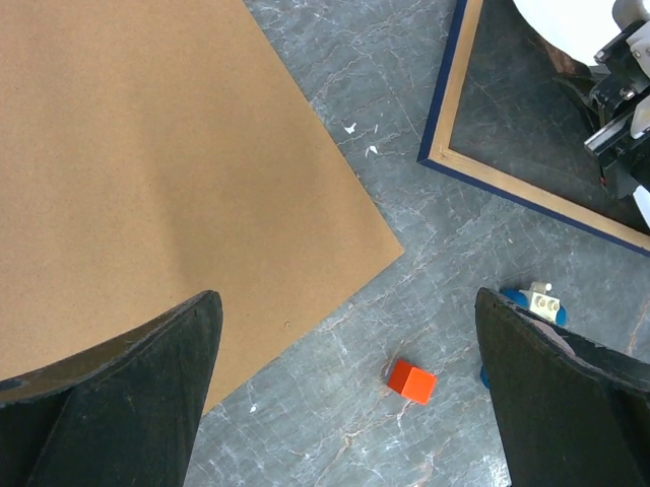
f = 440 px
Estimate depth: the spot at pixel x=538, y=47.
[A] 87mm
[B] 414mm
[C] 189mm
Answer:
B
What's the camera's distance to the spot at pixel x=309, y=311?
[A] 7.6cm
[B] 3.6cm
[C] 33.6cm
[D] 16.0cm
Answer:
C
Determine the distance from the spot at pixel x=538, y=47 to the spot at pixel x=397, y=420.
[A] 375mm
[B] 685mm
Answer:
A
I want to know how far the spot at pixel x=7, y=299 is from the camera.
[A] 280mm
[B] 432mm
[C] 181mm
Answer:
A
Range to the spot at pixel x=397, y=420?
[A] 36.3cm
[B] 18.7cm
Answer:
A
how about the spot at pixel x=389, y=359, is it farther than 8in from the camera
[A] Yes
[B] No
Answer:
A
